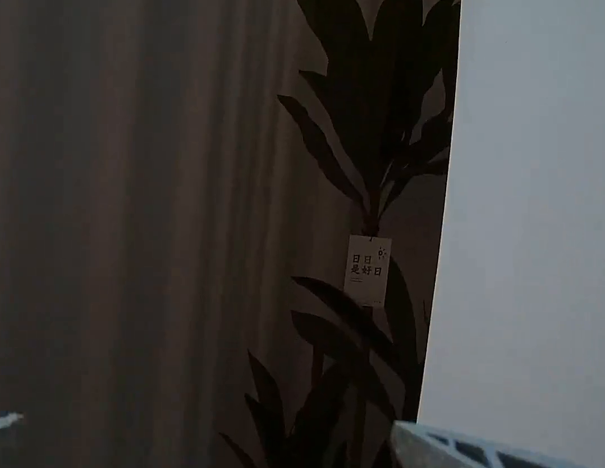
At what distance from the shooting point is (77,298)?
952 mm

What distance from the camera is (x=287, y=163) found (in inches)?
48.81

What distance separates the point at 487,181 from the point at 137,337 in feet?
2.455

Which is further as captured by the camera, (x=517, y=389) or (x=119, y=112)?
(x=119, y=112)

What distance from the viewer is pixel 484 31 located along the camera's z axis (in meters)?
0.534

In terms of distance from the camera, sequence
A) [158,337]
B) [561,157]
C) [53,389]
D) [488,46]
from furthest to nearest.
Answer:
[158,337] > [53,389] > [488,46] > [561,157]

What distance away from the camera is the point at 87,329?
0.962 metres

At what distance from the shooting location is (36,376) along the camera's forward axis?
90.6cm

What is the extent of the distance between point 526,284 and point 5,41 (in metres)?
0.888

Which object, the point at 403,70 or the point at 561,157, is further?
the point at 403,70

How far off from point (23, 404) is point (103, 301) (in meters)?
0.237

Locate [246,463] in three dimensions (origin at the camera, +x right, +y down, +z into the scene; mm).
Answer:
(-106, 480, 1105)

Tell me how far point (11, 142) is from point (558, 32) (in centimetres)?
82.3

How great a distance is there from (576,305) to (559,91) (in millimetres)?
177

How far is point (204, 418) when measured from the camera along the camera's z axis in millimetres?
1105

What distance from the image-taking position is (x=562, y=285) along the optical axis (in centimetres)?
45.6

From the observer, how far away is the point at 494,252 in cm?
50.7

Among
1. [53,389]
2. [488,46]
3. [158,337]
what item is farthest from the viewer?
[158,337]

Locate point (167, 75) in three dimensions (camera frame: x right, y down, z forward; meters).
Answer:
(-0.258, -0.319, 1.062)

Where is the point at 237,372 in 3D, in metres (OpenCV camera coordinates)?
(-0.132, 0.296, 1.156)

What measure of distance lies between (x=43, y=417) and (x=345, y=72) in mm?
840

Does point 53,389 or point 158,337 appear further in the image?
point 158,337

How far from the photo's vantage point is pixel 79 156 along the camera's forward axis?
957 millimetres
